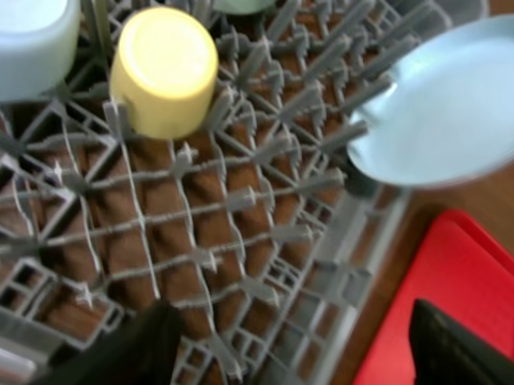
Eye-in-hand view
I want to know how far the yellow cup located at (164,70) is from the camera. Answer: About 20.9cm.
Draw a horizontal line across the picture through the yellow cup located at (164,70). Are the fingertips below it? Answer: Yes.
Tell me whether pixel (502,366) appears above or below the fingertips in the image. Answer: Pixel (502,366) appears below the fingertips in the image.
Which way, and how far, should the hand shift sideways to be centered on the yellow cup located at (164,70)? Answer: For the yellow cup located at (164,70): 7.9cm to the left.
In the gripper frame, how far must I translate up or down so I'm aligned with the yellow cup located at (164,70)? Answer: It's 4.7cm up.
